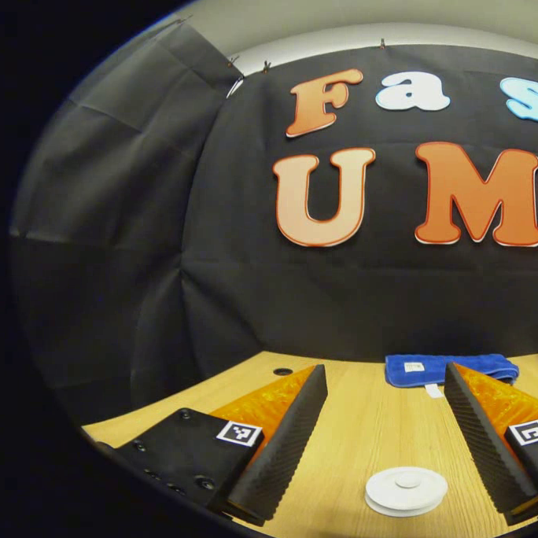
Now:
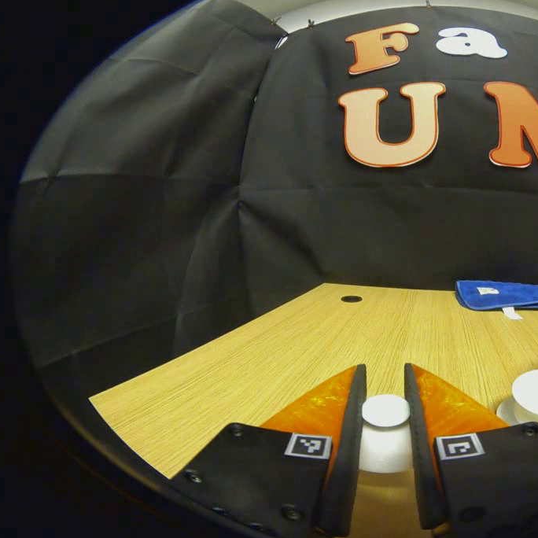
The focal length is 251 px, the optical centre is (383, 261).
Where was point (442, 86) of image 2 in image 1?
[372, 152]
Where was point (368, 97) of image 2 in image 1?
[300, 165]
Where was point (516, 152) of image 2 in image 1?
[444, 228]
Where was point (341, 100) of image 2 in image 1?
[276, 168]
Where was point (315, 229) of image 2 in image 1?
[251, 301]
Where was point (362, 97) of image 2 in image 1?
[294, 166]
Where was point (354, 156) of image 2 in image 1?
[284, 232]
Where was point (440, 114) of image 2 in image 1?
[367, 187]
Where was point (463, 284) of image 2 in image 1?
[392, 359]
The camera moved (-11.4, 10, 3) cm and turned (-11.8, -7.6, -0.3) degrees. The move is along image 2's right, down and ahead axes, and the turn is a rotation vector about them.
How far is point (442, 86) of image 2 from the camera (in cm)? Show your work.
In image 1: (372, 152)
Lens distortion: too large to triangulate
Depth: about 55.8 cm
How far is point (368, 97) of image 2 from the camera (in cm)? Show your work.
In image 1: (300, 165)
Lens distortion: too large to triangulate
Depth: about 62.0 cm
